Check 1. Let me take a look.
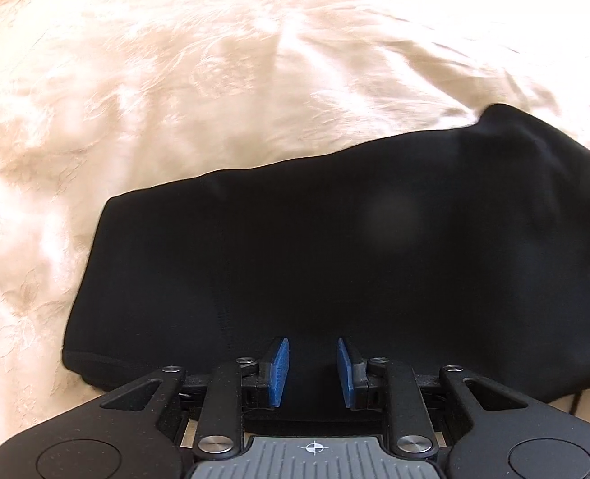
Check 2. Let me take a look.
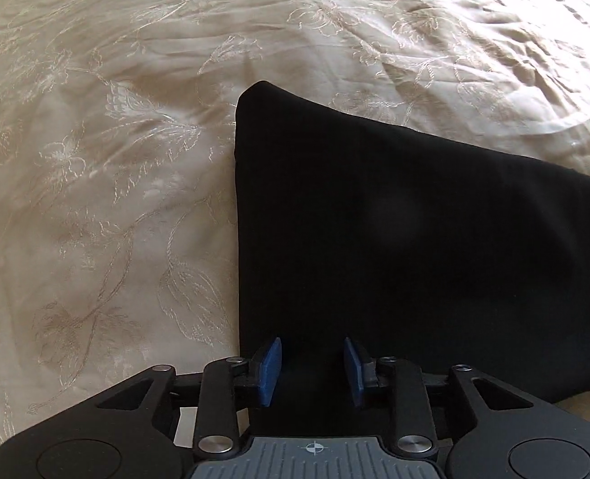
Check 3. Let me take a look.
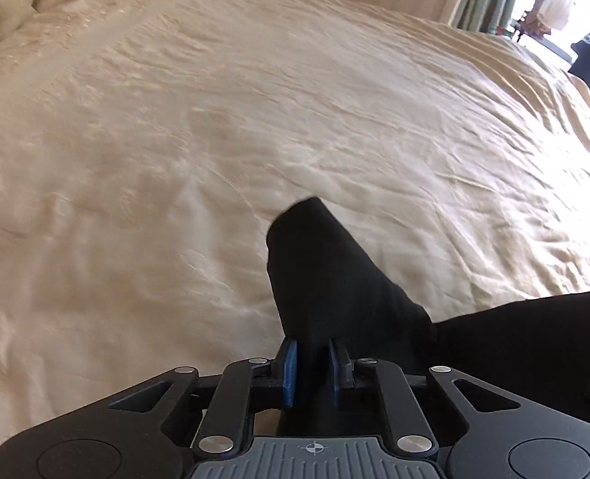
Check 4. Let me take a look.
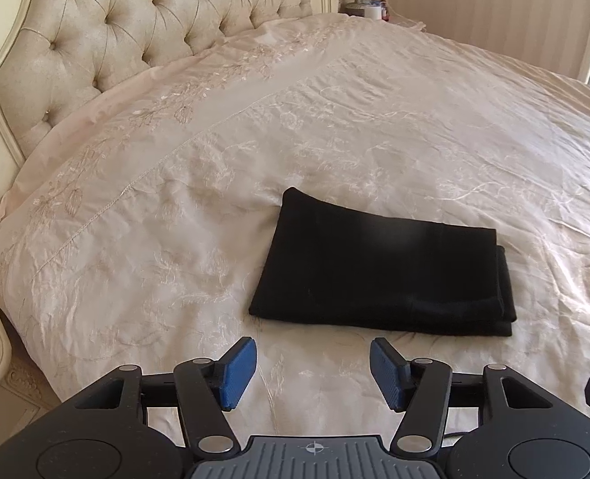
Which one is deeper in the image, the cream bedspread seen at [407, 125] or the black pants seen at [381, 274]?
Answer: cream bedspread
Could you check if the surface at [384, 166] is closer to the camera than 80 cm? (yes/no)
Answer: yes
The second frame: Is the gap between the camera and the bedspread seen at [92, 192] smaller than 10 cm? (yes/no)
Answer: no
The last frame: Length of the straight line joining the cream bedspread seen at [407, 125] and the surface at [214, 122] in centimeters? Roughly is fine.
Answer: 40
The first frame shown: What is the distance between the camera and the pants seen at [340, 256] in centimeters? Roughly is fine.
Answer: 17
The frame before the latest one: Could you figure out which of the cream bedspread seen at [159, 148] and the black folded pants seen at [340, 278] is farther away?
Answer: cream bedspread
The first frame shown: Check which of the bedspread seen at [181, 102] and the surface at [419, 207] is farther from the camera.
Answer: bedspread seen at [181, 102]
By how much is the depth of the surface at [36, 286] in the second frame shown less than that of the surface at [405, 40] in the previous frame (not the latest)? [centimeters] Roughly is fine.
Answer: 70
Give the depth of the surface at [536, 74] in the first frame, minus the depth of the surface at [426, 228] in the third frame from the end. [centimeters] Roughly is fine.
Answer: 8
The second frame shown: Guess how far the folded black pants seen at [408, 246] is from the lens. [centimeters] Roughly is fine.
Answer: 15
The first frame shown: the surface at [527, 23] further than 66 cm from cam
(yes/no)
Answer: no
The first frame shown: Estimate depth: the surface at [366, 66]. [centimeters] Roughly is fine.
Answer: 24
